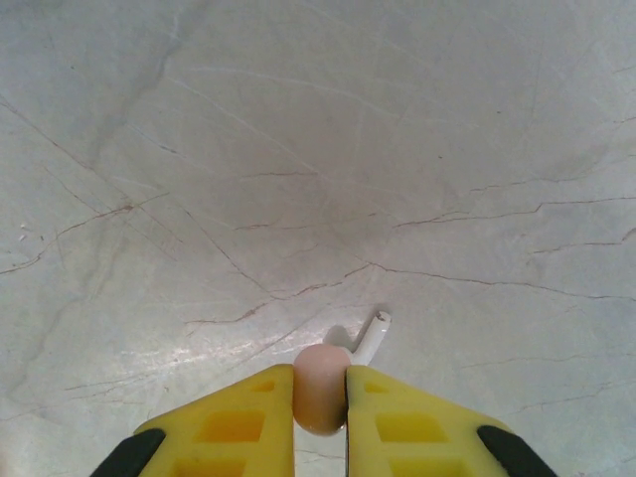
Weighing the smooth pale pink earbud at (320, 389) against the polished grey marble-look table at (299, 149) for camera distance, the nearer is the smooth pale pink earbud.
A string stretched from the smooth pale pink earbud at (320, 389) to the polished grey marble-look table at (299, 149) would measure 7 cm.
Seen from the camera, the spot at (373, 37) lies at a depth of 12 cm.
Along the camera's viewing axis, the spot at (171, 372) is 14 cm out.
